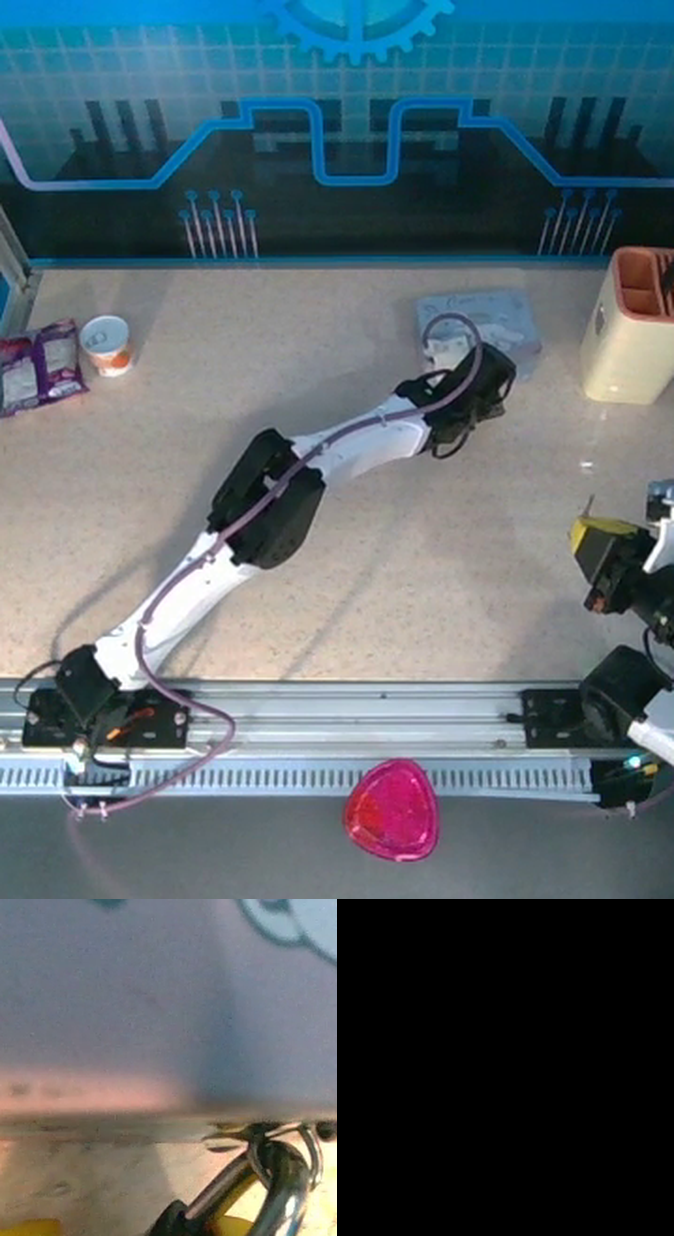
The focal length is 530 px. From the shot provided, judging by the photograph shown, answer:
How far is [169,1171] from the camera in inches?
4.37

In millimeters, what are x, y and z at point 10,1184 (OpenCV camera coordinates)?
(-29, 21, 94)

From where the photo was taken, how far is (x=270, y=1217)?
0.227 feet

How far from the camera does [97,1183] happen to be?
0.103 metres

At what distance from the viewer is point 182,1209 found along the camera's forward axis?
3.58 inches

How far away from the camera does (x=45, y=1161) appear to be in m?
0.098

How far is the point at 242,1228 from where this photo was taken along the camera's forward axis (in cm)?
8.5

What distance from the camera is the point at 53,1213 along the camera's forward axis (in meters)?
0.097

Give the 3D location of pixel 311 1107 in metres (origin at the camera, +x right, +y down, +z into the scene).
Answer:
(0.014, 0.004, 0.054)

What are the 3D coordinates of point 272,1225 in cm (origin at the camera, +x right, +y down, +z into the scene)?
(1.3, 2.0, 6.9)

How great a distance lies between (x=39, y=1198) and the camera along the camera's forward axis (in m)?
0.096

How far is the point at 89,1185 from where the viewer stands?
0.102m
